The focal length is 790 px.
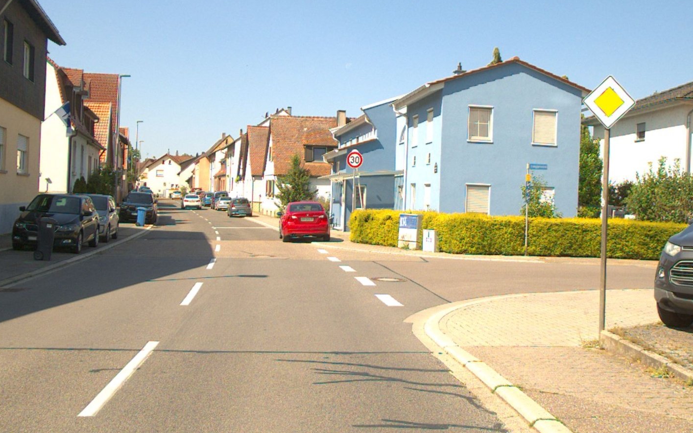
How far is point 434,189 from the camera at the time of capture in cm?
3016

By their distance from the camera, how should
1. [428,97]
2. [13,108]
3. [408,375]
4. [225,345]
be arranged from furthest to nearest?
1. [428,97]
2. [13,108]
3. [225,345]
4. [408,375]

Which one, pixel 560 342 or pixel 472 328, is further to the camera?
pixel 472 328

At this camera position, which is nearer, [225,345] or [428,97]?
[225,345]

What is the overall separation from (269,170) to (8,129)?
39422mm

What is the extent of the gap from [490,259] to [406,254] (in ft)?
8.28

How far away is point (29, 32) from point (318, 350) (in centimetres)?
2394

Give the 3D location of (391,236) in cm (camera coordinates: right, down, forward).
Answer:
(152, 64, 2685)

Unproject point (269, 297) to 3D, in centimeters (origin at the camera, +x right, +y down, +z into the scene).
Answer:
(-126, 125, 1293)

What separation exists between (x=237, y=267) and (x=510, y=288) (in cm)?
627

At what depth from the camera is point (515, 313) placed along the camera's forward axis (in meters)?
11.4

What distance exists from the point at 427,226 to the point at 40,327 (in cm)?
1725

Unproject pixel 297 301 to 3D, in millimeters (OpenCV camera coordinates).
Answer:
(-764, 1273, 12386)

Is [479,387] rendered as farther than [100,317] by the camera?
No

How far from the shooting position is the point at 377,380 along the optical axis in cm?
704

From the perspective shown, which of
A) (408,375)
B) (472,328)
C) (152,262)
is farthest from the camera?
(152,262)

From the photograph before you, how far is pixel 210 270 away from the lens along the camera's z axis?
17.4m

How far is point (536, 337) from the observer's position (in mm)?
9197

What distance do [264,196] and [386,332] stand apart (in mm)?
57749

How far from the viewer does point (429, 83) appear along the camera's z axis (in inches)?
1130

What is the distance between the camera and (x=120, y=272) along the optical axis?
1648 centimetres

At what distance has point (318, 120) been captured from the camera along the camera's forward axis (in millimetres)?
63565

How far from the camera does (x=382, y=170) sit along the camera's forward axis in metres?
39.6
